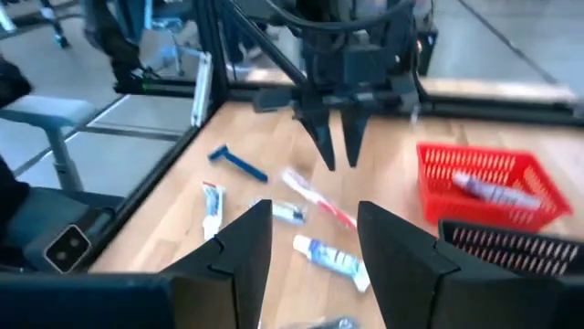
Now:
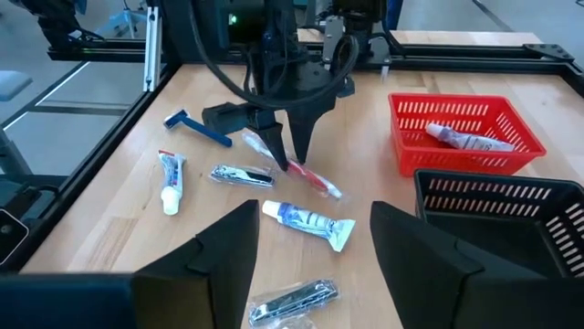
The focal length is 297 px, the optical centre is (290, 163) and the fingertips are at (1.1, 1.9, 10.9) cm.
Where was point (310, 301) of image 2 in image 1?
out of view
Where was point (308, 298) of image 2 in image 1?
out of view
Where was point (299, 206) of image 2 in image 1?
[328, 244]
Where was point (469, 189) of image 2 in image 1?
[493, 241]
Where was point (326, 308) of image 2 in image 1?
out of view
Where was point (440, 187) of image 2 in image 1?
[464, 237]
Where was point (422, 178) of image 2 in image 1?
[445, 226]
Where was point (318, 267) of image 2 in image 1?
[342, 304]
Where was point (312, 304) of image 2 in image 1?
out of view
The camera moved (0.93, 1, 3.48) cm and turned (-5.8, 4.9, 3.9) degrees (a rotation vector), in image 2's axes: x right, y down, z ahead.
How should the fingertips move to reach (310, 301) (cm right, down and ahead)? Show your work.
In image 1: out of view, so can't triangulate
Depth ≈ 26.1 cm
Right of the camera = (x − centre x) × depth ÷ focal length = (310 − 290) × 26.1 ÷ 297 = 1.8 cm
Down from the camera = (y − centre y) × depth ÷ focal length = (301 − 163) × 26.1 ÷ 297 = 12.1 cm
From the fingertips = (right, down, depth) − fingertips = (1.8, 12.1, 26.1) − (1.1, 1.9, 10.9) = (0.7, 10.2, 15.2) cm
Would the fingertips close on that exact spot? no
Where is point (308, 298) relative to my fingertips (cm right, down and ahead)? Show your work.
In image 1: out of view, so can't triangulate
Depth ≈ 26.2 cm
Right of the camera = (x − centre x) × depth ÷ focal length = (308 − 290) × 26.2 ÷ 297 = 1.6 cm
Down from the camera = (y − centre y) × depth ÷ focal length = (298 − 163) × 26.2 ÷ 297 = 11.9 cm
From the fingertips = (right, down, depth) − fingertips = (1.6, 11.9, 26.2) − (1.1, 1.9, 10.9) = (0.5, 10.0, 15.3) cm
Would the fingertips close on that exact spot? no
